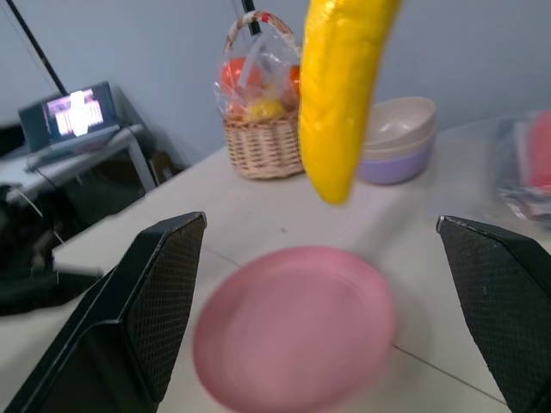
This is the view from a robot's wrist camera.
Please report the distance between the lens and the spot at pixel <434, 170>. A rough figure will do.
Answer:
Approx. 19 inches
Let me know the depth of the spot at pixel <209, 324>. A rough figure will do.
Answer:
Approx. 13 inches
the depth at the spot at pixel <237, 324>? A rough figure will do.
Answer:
Approx. 14 inches
